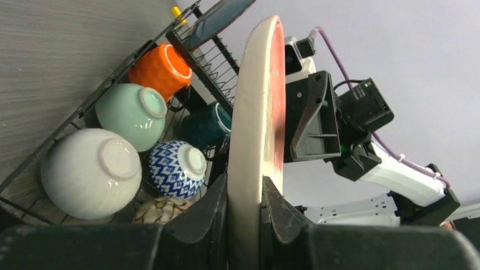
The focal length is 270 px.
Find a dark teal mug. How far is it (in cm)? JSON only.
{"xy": [206, 125], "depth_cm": 54.8}
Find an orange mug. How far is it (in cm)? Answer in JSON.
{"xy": [161, 72], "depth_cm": 46.6}
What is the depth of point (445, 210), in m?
0.488
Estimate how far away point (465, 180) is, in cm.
76.9
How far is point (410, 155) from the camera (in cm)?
79.9
